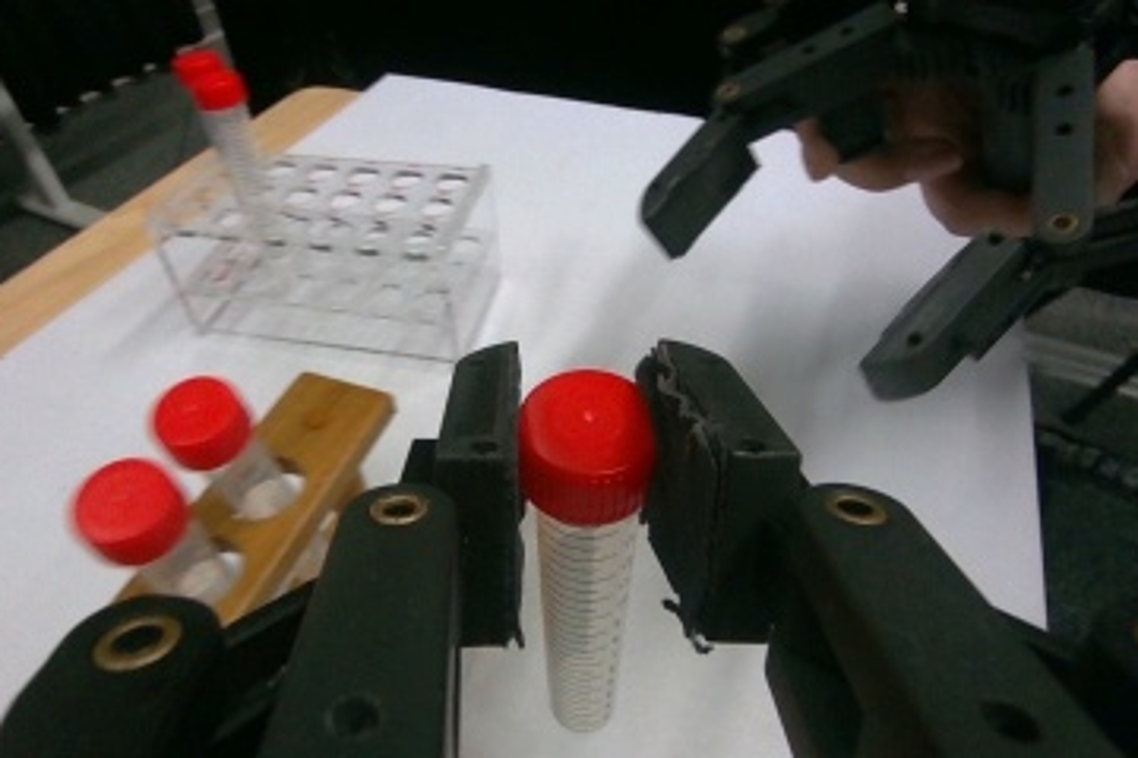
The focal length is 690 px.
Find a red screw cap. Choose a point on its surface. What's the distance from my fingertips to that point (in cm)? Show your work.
Where the fingertips would meet: at (584, 419), depth ≈ 11.2 cm
Red screw cap: at (203, 418), depth ≈ 15.6 cm
Ahead = object depth - fingertip depth = 15.6 - 11.2 = 4.4 cm
Right of the fingertips ≈ -8.3 cm
Down from the fingertips ≈ 0.2 cm
Straight-line distance = √(ahead² + right² + down²) = √(4.4² + (-8.3)² + 0.2²) = 9.4 cm
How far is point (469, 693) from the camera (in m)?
0.239
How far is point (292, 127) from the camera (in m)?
0.590
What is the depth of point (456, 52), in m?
1.150
